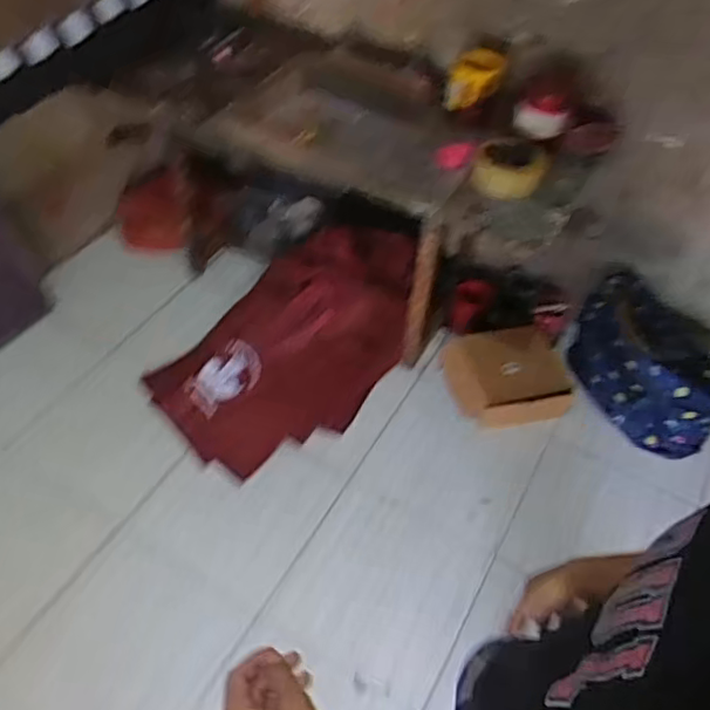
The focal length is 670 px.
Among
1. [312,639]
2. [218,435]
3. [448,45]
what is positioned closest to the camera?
[312,639]

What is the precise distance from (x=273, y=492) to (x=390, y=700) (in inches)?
23.26

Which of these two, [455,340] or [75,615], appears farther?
[455,340]

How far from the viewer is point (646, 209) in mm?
1600

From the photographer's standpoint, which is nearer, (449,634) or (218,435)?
(449,634)

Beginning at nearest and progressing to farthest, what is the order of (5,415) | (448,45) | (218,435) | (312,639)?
(312,639)
(448,45)
(218,435)
(5,415)

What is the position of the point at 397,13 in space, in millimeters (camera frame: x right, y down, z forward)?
(99, -794, 1555)

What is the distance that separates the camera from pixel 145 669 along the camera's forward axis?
1.513 metres

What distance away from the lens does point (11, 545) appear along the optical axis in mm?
1791

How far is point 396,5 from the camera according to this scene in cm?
154.1

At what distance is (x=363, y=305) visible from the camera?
1.849 m

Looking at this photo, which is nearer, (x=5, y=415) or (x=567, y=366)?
(x=567, y=366)

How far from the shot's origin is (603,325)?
1.734 metres

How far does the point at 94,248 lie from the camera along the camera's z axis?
203.2cm

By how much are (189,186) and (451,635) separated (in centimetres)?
140.0

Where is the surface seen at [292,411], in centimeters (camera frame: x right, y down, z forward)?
(-17.9, 16.2, 191.3)

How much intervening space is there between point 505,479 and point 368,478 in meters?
0.354

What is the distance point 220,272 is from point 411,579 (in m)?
1.157

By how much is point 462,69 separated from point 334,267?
656 mm

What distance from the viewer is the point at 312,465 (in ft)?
5.861

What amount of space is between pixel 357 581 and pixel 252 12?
4.917ft

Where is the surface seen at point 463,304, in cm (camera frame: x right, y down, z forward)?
(31.9, -15.0, 197.1)

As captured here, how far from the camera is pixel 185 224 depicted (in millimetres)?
2046
